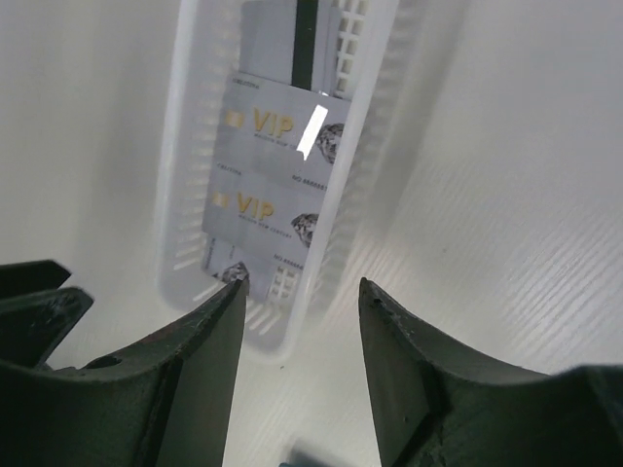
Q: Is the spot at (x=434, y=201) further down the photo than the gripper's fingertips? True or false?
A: False.
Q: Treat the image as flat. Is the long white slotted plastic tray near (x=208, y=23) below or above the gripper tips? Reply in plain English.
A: In the image, the long white slotted plastic tray near (x=208, y=23) is above the gripper tips.
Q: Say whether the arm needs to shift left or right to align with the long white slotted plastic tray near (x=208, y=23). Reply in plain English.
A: Left, as far as I can tell.
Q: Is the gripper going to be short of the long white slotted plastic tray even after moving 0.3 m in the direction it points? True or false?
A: false
